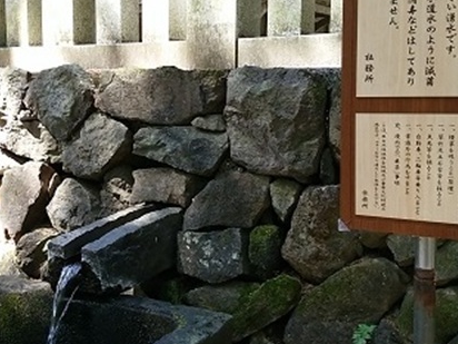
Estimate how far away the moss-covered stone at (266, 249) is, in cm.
257.6
